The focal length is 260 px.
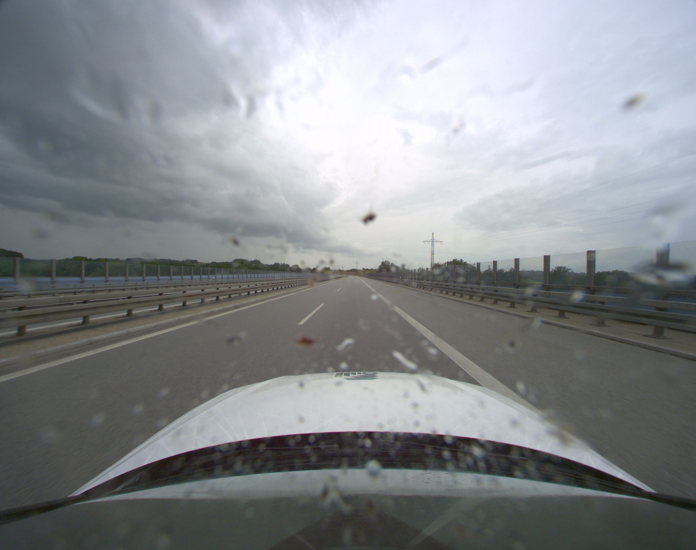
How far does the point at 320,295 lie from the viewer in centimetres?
2024

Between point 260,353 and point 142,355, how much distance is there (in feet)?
7.36

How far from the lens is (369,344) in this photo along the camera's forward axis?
5.84 m

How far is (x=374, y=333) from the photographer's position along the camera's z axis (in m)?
6.87

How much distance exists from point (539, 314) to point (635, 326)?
92.9 inches

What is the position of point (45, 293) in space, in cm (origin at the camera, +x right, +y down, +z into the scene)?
(-2048, 131, 1737)

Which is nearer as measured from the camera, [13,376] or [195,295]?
[13,376]

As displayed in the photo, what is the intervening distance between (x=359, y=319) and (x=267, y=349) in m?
4.04

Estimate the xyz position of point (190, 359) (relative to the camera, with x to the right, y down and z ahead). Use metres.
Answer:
(-3.01, 1.59, 4.84)

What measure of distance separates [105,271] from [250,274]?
3196cm

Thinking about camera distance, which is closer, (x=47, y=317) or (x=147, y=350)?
(x=147, y=350)

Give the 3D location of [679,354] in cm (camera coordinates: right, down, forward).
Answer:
(594, 145, 473)

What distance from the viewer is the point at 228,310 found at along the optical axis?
38.4 feet

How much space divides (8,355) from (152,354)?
226 cm

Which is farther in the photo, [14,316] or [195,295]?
[195,295]

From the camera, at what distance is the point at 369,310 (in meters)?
11.1

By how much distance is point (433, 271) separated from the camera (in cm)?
2658

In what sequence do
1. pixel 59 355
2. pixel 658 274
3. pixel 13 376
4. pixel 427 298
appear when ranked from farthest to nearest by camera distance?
pixel 427 298 → pixel 658 274 → pixel 59 355 → pixel 13 376

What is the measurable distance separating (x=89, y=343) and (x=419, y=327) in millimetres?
8134

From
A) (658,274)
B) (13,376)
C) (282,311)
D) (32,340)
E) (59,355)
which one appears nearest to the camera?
(13,376)

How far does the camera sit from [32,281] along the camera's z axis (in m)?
17.8

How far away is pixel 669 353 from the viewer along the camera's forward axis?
15.9 ft

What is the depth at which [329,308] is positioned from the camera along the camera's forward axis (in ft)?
39.0
